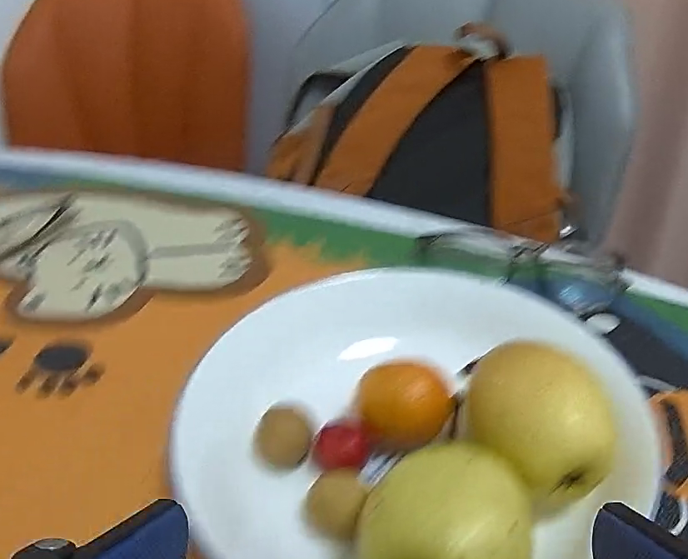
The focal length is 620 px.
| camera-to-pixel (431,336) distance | 12.3 inches |
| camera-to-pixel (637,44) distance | 47.5 inches |
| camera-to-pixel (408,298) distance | 12.6 inches |
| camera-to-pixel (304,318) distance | 12.1 inches |
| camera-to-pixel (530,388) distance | 8.8 inches |
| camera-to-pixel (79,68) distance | 40.2 inches |
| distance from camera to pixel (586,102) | 25.7 inches |
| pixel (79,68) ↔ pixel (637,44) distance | 45.1 inches |
